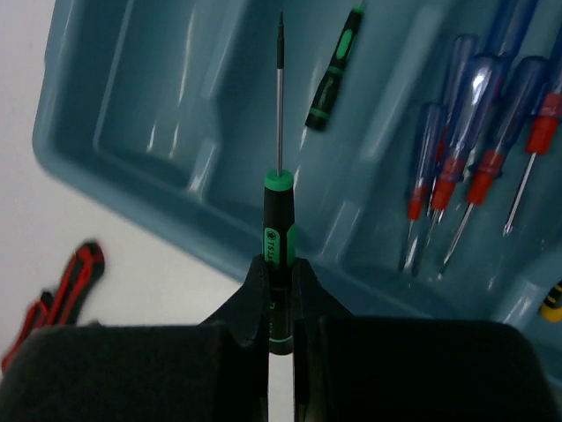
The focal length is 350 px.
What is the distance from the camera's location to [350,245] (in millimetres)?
245

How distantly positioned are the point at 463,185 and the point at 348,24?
0.498 ft

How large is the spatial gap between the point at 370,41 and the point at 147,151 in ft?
0.733

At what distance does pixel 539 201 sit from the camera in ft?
0.749

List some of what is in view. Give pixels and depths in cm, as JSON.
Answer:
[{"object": "black-and-green screwdriver", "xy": [276, 233], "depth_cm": 13.0}, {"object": "teal tray", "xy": [114, 168], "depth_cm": 30.3}, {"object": "blue-and-red screwdrivers", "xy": [464, 123], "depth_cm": 23.2}]

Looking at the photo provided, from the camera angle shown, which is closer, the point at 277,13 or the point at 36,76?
the point at 277,13

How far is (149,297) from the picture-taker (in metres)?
0.376

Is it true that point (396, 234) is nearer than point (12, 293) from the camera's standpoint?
Yes

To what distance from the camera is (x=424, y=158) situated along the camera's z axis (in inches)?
9.76

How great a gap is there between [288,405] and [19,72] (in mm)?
483

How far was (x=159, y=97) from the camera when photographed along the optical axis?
32.5 cm

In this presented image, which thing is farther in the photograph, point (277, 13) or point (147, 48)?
point (147, 48)

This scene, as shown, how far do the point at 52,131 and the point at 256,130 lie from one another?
0.167 m

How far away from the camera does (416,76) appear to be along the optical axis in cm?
20.5

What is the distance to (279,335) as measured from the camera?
0.143 m

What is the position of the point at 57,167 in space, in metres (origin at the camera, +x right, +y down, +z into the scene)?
(-0.183, -0.036, 0.284)

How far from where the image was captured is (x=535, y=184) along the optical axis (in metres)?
0.229

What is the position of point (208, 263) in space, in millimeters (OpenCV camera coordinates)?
(-50, 36, 239)
